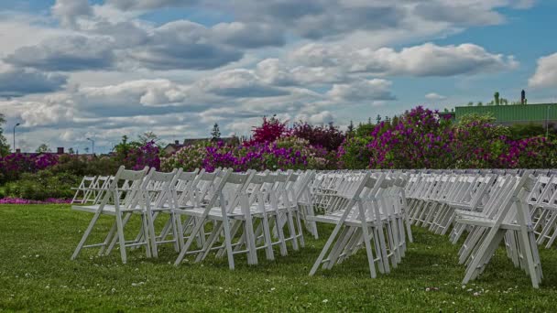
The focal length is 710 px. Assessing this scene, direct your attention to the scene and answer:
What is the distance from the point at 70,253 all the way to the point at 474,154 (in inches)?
575

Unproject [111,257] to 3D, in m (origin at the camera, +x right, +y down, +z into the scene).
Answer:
(-1.97, 1.20, 8.34)

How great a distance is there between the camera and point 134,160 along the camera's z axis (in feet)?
91.5

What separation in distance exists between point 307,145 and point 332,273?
1817 centimetres

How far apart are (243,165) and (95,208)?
11.5m

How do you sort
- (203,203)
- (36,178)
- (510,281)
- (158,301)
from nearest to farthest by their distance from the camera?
1. (158,301)
2. (510,281)
3. (203,203)
4. (36,178)

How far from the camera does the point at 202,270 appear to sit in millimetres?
7137

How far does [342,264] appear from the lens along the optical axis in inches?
301

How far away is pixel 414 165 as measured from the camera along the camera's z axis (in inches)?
797

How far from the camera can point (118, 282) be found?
6.37 metres

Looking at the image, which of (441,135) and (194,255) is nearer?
(194,255)

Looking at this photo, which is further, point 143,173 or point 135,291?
point 143,173

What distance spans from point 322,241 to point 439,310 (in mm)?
5262

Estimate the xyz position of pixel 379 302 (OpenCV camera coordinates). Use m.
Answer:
(0.77, 1.10, 5.34)

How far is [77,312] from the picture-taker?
202 inches

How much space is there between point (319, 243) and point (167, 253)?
2265 mm

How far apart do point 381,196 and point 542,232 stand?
10.9ft

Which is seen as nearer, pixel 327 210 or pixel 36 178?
pixel 327 210

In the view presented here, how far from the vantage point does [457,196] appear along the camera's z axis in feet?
35.0

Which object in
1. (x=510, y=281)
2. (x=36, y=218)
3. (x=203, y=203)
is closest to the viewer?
(x=510, y=281)

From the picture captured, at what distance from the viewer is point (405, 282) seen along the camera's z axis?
634 centimetres

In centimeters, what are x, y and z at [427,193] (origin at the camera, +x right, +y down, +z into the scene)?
(251, 63, 1189)

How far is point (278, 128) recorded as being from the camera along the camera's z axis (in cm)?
2892
